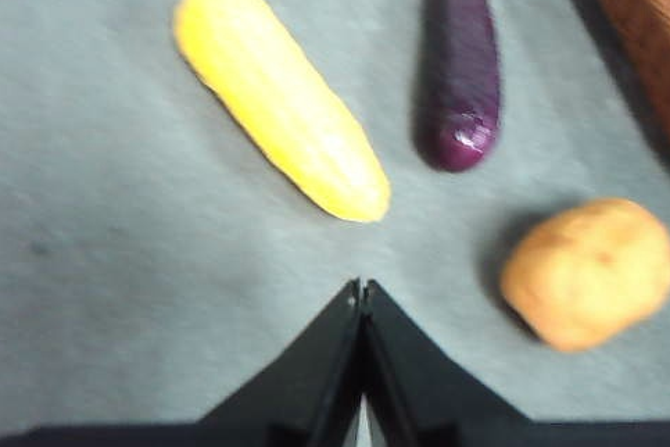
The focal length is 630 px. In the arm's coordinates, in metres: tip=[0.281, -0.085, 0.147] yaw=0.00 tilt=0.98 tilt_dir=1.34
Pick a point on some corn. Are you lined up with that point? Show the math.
Corn: pixel (279, 95)
Where the gripper would land if it went straight down: (250, 432)
Offset right in the image ≈ -0.006 m, after correcting for the viewing angle (in raw pixels, the point is right of the landing spot)
Offset up in the image ≈ 0.130 m
Image right, in the arm's axes = (cos(yaw), sin(yaw)) = (cos(0.00), sin(0.00)) = (1.000, 0.000)
Image up, in the arm's axes = (-sin(yaw), cos(yaw)) = (0.000, 1.000)
Move = offset right × image right + offset up × image up = -0.006 × (1.000, 0.000) + 0.130 × (0.000, 1.000) = (-0.006, 0.130) m
New position = tip + move = (0.281, -0.085) + (-0.006, 0.130) = (0.275, 0.045) m
Distance to move = √((-0.006)² + 0.130²) = 0.130 m
Lined up (within 0.02 m)? 0.130 ≥ 0.02, so no
